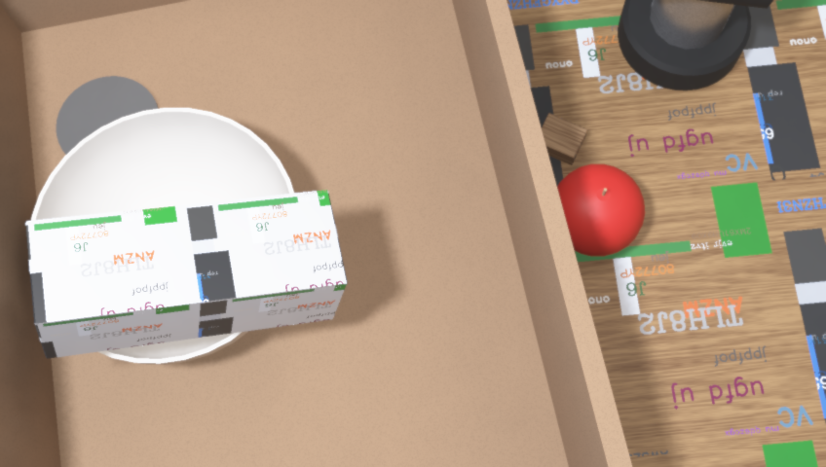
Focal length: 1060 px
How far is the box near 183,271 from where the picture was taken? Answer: 67.1 centimetres
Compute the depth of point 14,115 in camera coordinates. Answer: 85.7 centimetres
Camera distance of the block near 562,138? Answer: 86.0 centimetres
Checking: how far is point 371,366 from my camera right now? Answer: 81.7 centimetres
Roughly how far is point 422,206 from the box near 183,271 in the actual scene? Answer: 24.6 centimetres
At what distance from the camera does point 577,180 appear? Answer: 80.1 centimetres
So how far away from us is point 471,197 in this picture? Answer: 86.0 centimetres
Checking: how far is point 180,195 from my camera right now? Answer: 86.0 centimetres
